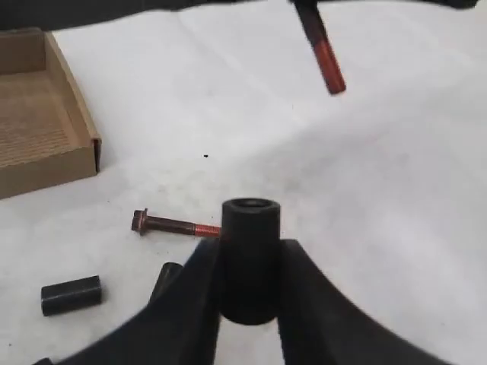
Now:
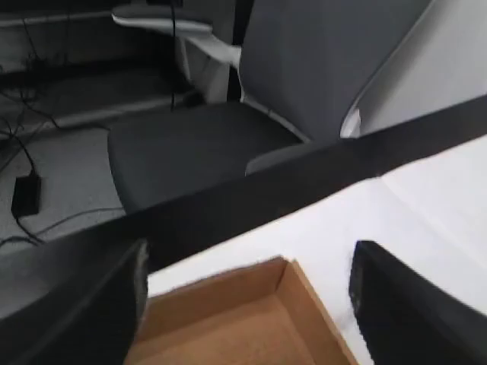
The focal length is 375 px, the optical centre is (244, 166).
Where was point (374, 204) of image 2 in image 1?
[164, 29]
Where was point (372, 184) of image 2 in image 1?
[169, 16]
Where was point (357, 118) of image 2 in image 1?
out of view
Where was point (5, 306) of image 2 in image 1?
out of view
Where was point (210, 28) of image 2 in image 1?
out of view
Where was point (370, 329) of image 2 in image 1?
on the gripper
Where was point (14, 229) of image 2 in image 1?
out of view
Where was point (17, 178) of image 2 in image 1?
out of view
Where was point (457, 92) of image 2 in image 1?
out of view
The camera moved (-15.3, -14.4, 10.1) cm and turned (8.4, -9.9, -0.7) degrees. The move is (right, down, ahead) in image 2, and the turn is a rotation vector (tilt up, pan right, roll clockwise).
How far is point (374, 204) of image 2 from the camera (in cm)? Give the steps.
Same point in image 1: (164, 29)
Lens distortion: small
Corrected for the turn = (164, 29) rotated by (-8.4, 9.9, 0.7) degrees = (233, 90)
Parallax in x = 233 - 374 = -141 px
Pixels from centre = 233 - 244 = -11 px
Depth = (focal length × move right - pixels from centre × move ahead) / parallax = (375 × (-15.3) - (-11) × 10.1) / (-141) = (-5737.5 - (-111.1)) / (-141) = -5626.4 / (-141) = 39.9 cm
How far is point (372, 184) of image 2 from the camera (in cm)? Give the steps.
Same point in image 1: (169, 16)
Lens distortion: small
Corrected for the turn = (169, 16) rotated by (-8.4, 9.9, 0.7) degrees = (238, 78)
Parallax in x = 238 - 372 = -134 px
Pixels from centre = 238 - 244 = -6 px
Depth = (focal length × move right - pixels from centre × move ahead) / parallax = (375 × (-15.3) - (-6) × 10.1) / (-134) = (-5737.5 - (-60.6)) / (-134) = -5676.9 / (-134) = 42.4 cm
